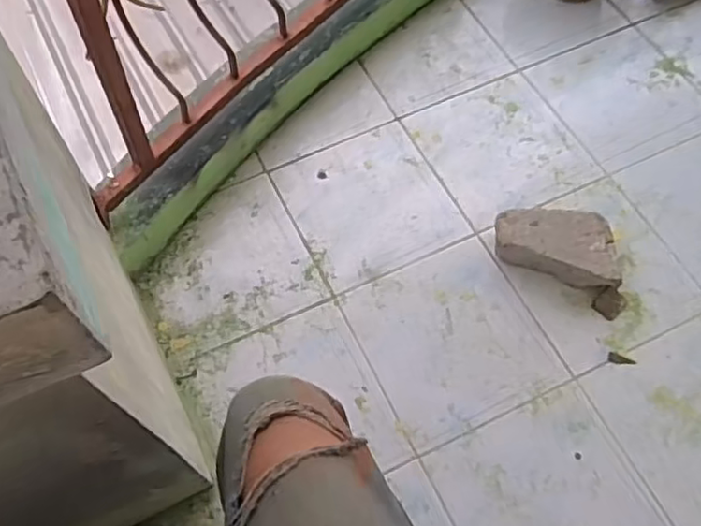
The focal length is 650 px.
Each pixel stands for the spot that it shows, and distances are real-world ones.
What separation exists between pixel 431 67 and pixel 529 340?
625 millimetres

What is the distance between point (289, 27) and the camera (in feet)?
3.941

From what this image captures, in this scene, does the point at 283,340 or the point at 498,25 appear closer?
the point at 283,340

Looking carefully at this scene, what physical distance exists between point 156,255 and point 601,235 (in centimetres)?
78.5

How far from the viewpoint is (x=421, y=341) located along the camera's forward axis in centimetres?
114.3

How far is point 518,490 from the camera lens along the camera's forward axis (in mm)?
1070

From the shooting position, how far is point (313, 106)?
4.369 feet

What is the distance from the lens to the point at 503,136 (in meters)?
1.328

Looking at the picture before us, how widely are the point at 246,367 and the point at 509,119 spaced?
732mm

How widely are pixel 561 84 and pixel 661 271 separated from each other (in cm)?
43.6

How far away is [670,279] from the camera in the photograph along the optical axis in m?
1.223

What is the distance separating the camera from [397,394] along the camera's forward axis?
43.44 inches

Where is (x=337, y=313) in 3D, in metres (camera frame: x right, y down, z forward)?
(-0.027, 0.085, 1.148)

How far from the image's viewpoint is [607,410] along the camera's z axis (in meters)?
1.122

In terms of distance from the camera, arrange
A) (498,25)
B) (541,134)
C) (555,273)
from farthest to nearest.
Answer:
1. (498,25)
2. (541,134)
3. (555,273)

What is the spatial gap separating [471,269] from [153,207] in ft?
1.883

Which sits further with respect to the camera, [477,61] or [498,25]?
[498,25]

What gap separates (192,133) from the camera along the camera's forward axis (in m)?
1.113

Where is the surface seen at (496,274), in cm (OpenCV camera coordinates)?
(25.3, 1.7, 118.9)

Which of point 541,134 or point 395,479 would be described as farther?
point 541,134

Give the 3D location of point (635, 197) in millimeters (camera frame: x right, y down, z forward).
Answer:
(524, -128, 1271)

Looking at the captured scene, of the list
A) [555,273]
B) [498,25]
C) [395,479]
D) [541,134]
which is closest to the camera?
[395,479]

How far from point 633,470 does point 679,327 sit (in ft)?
0.857
